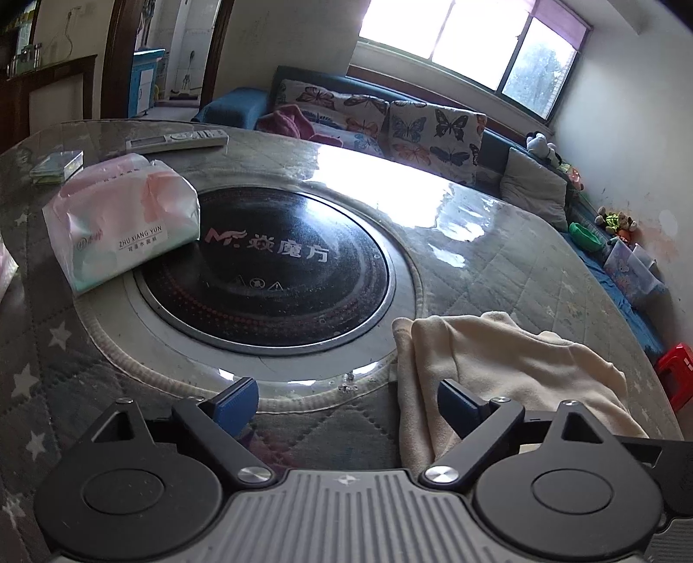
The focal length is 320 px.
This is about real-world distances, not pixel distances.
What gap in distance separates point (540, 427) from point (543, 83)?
3.470 metres

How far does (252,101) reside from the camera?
1.180 meters

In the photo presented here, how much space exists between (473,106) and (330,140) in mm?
1781

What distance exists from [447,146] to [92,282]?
192.0 centimetres

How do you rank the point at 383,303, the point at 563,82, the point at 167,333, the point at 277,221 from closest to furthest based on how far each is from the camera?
the point at 167,333 < the point at 383,303 < the point at 277,221 < the point at 563,82

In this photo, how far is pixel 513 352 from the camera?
235 mm

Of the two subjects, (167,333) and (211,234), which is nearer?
(167,333)

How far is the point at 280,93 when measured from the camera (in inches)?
56.78

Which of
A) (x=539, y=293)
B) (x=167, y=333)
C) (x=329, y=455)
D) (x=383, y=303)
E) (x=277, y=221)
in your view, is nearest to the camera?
(x=329, y=455)

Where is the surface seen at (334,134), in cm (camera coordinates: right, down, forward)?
(-6.7, -84.8, 143.8)

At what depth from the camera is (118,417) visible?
0.074 meters

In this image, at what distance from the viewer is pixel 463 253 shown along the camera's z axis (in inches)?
14.70

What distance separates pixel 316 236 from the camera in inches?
12.31

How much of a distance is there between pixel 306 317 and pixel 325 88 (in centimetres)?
177.7

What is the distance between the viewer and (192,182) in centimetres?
32.4

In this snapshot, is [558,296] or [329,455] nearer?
[329,455]

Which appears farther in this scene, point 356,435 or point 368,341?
point 368,341

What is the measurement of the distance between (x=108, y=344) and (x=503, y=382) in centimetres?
27.1

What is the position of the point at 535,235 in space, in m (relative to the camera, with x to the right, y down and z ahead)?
(0.365, -0.134, 0.537)

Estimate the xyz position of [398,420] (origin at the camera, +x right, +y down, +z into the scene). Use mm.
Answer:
(32, 72, 190)

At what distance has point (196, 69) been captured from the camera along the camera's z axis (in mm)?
2859

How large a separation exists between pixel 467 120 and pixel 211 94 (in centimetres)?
156.6

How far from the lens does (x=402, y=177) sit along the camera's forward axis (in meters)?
0.509
